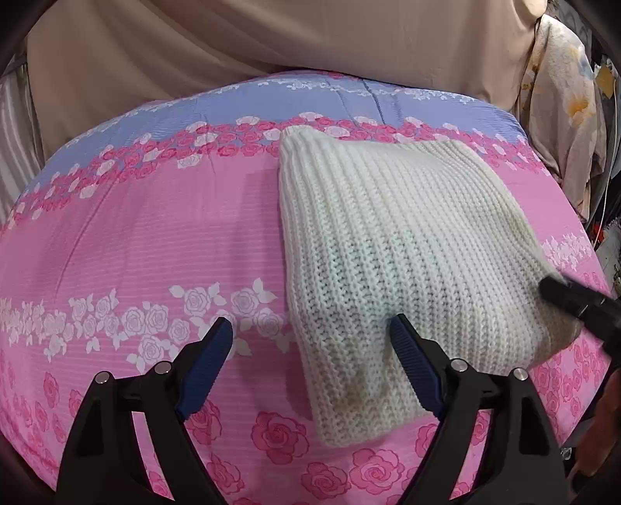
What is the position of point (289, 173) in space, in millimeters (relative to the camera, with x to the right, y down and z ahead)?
(-15, -60, 172)

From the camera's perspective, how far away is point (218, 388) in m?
0.136

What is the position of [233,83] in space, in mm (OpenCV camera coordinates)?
(-197, -441, 483)

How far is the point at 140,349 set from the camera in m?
0.144

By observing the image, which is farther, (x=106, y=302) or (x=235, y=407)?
(x=106, y=302)

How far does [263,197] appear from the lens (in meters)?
0.236

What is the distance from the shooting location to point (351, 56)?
1.337ft

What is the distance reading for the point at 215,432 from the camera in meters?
0.118

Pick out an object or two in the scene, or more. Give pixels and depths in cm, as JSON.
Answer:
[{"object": "pink floral bed", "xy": [136, 241], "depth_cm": 19.9}, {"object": "white knit garment", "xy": [396, 249], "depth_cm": 12.2}]

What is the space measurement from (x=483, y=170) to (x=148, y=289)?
31.3cm

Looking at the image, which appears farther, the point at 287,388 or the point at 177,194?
the point at 177,194

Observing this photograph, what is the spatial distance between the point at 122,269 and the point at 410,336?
242 millimetres

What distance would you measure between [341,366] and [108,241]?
26.4 cm

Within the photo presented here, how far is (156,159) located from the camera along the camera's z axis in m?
0.277

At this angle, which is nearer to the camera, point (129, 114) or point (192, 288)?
point (192, 288)

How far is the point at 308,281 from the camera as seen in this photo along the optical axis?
0.413ft

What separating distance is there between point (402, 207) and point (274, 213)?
0.125m

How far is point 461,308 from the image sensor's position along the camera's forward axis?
10.6 centimetres
